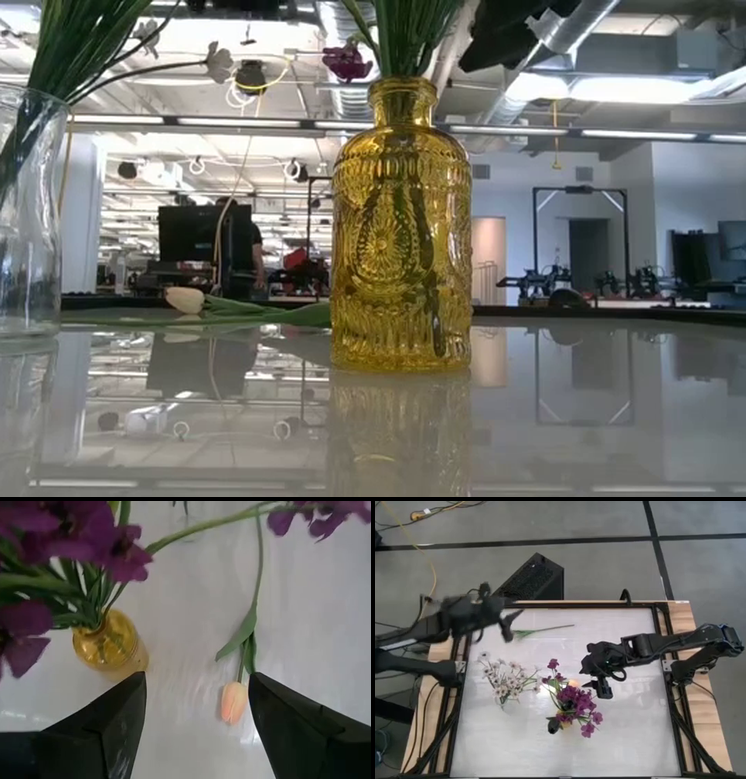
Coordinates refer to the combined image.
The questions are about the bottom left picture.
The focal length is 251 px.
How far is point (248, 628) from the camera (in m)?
0.31
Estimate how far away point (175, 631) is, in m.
0.34
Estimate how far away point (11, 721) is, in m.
0.31
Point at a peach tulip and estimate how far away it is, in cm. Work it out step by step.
Pixel: (234, 701)
Endpoints: (228, 723), (238, 683)
Span in the image = sqrt((238 - 228)^2 + (723 - 683)^2) = 41 px
True span: about 4.6 cm
Distance from the camera = focal length * true span / span in the image = 251 * 4.6 / 41 = 28.2 cm
